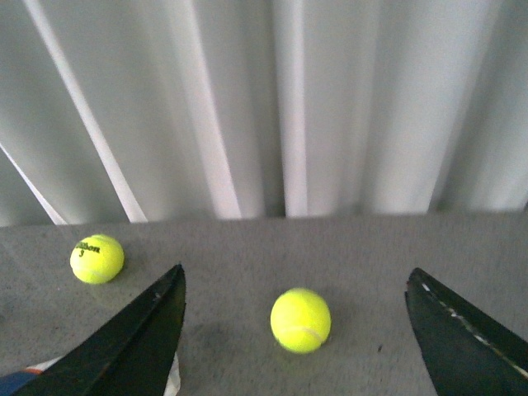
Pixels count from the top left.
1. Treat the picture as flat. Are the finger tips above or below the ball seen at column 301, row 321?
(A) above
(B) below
A
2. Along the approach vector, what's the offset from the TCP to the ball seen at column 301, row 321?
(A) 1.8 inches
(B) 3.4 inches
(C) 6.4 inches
C
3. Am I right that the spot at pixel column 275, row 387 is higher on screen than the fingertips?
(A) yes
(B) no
B
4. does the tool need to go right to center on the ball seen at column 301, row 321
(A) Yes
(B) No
A
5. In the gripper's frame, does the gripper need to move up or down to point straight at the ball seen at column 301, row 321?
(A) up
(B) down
B
